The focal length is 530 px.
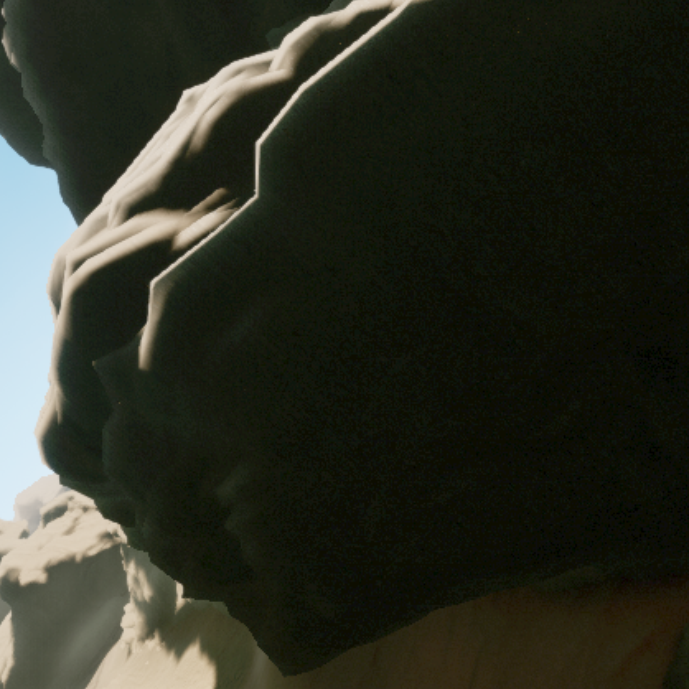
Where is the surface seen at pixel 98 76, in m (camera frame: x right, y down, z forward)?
(-9.81, -10.48, 20.93)

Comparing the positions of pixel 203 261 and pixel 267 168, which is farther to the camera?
pixel 203 261

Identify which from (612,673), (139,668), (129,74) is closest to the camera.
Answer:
(612,673)

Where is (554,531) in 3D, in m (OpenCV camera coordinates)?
(2.27, 2.07, 5.87)

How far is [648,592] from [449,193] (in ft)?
21.0

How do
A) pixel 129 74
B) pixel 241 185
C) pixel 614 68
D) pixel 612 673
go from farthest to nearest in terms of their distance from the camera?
pixel 129 74, pixel 612 673, pixel 241 185, pixel 614 68

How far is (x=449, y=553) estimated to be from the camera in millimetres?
5713

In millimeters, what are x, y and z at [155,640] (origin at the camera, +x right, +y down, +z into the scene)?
(-12225, 19160, 31451)

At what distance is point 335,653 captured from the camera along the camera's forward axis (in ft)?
24.4

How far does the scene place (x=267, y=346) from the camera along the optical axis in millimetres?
4889

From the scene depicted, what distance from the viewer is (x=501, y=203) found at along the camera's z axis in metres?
4.70

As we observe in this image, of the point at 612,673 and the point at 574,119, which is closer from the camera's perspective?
the point at 574,119

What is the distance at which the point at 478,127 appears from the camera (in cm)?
445

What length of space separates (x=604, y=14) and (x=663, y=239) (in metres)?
1.86

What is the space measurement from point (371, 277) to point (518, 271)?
1.25 meters

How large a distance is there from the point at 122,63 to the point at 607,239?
22.4 m

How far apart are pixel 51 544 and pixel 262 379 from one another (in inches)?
1988

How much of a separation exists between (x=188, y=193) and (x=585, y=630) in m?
8.38

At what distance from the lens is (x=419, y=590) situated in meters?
6.21

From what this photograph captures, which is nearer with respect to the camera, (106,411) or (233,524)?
(233,524)

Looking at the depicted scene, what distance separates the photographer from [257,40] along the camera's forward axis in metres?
20.5

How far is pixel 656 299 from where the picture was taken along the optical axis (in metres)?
5.07

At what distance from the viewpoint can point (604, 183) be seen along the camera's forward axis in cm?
474
